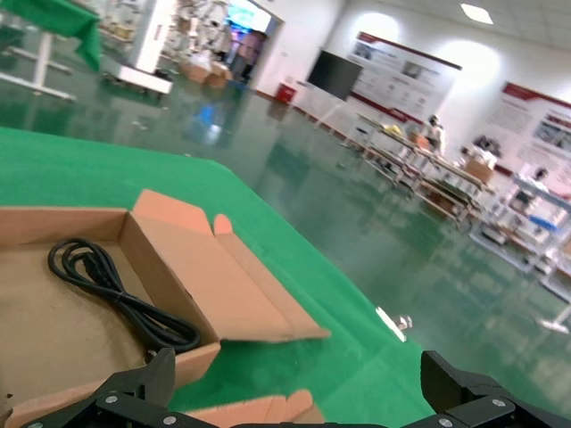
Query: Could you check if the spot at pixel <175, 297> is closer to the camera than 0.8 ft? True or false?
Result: False.
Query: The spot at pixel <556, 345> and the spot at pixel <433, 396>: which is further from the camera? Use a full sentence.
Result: Between the spot at pixel <433, 396> and the spot at pixel <556, 345>, the one that lies farther from the camera is the spot at pixel <556, 345>.
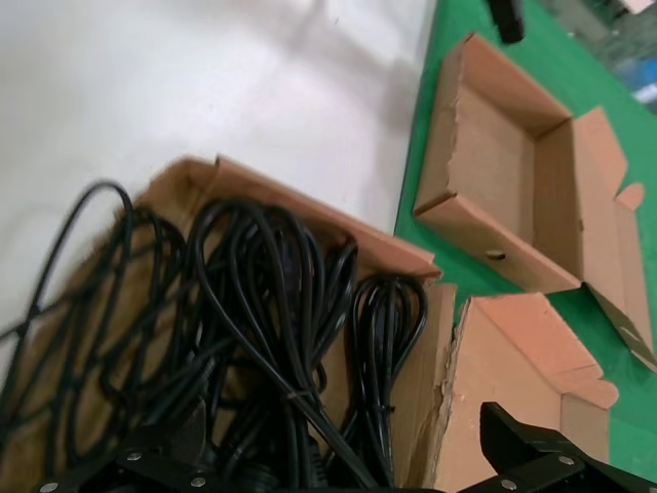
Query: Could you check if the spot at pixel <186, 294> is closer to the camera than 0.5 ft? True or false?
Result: False.
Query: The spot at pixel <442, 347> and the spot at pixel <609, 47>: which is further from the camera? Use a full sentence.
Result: Between the spot at pixel <609, 47> and the spot at pixel <442, 347>, the one that lies farther from the camera is the spot at pixel <609, 47>.
